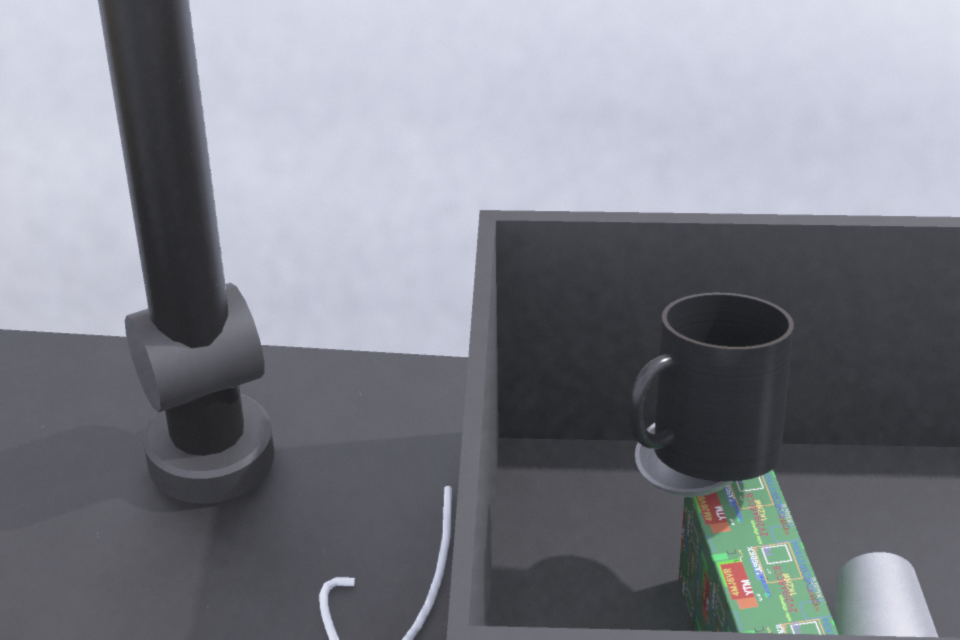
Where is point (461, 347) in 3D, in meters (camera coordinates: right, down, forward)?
(-0.019, 0.028, 1.968)

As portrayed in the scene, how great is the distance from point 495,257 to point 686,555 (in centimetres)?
25.3

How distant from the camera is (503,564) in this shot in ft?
4.682

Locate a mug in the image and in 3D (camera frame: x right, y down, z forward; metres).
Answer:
(717, 387), at (0.153, 0.044, 1.250)

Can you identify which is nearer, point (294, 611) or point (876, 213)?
point (294, 611)

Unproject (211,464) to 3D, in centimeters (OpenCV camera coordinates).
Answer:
(-20.3, 10.9, 146.6)

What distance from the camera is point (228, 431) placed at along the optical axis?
146.9 cm

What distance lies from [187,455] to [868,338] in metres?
0.521

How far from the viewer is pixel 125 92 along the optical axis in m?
1.260

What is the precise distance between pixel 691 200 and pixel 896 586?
1.931 ft

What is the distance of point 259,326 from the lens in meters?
1.979

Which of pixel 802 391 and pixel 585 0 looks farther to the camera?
pixel 585 0

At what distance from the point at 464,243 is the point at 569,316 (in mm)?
450

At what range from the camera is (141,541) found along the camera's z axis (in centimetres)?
145.5

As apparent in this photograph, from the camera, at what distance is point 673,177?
180.0 cm

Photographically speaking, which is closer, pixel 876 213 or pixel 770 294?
pixel 770 294

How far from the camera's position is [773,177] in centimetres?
178.8

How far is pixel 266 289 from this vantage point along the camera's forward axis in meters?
1.945
